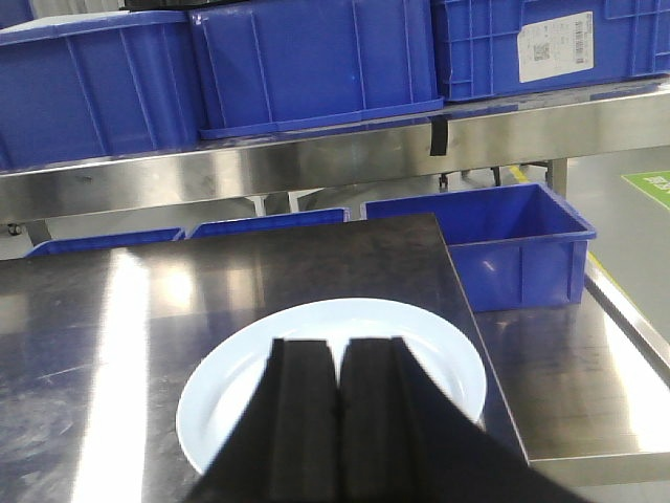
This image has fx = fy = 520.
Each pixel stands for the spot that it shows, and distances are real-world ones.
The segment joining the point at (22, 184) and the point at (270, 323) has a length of 409 mm.
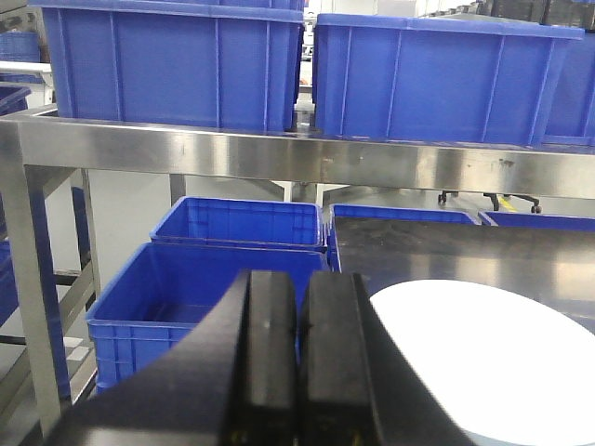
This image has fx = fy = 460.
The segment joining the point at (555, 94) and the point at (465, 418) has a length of 535 mm.
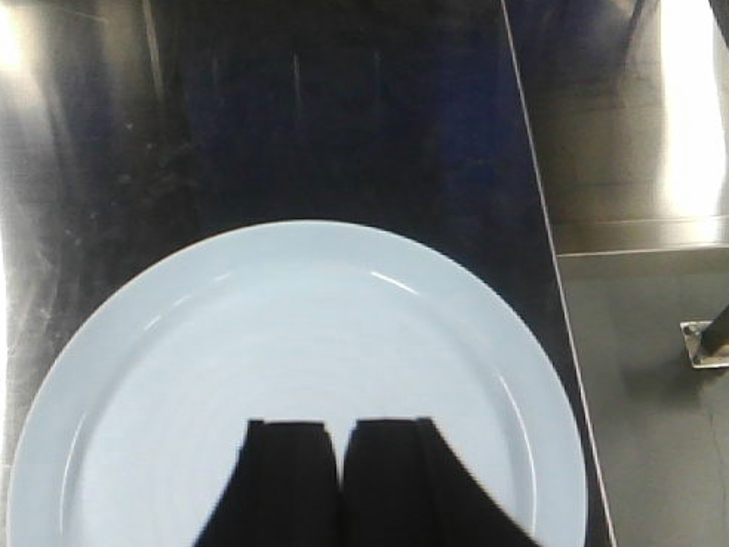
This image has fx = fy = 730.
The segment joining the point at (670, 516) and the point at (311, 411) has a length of 895 mm.
